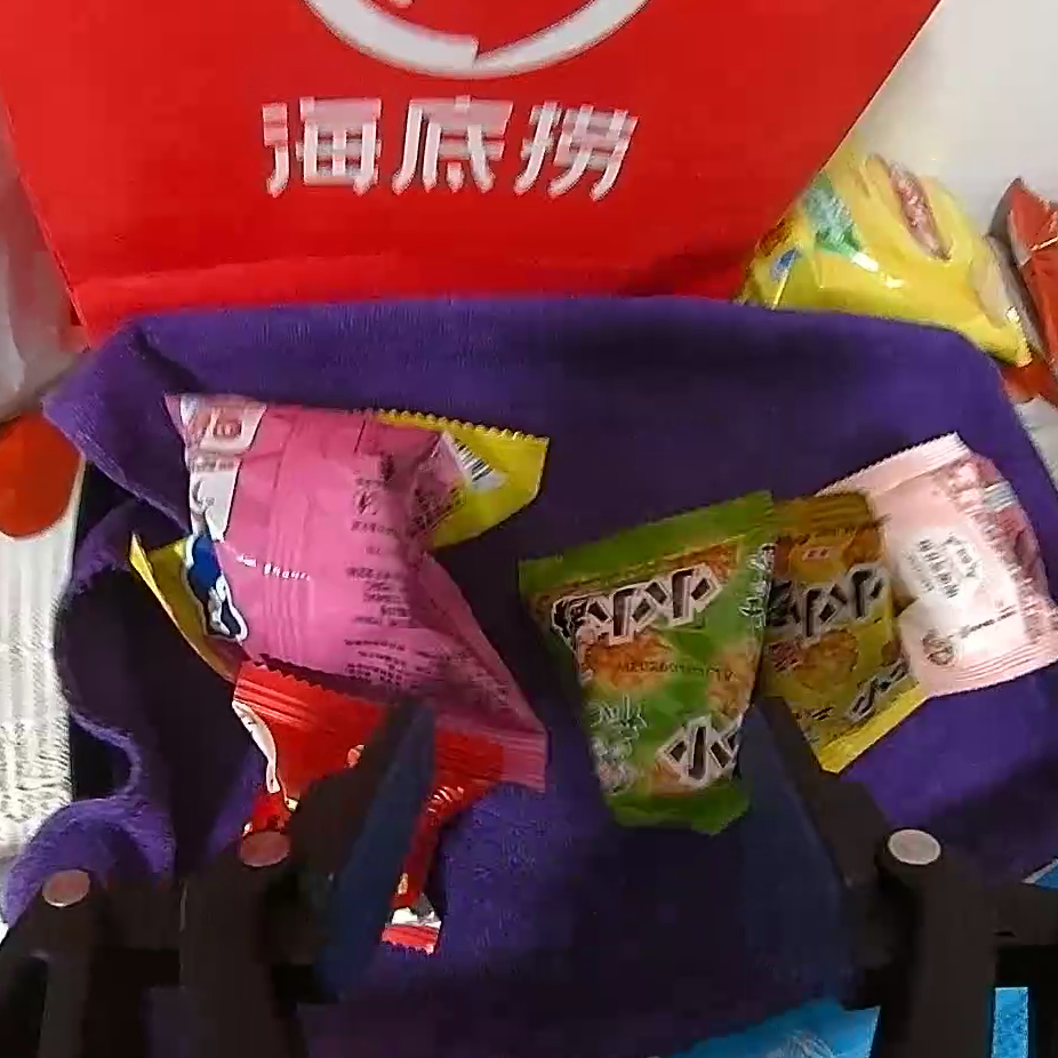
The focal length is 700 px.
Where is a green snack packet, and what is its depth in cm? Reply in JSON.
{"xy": [654, 614], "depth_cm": 15.9}
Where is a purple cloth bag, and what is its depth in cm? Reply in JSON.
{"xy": [596, 943], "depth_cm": 16.0}
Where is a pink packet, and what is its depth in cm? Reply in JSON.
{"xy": [977, 614], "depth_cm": 16.9}
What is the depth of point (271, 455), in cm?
13.1
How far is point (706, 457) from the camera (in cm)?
23.4
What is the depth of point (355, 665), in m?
0.13
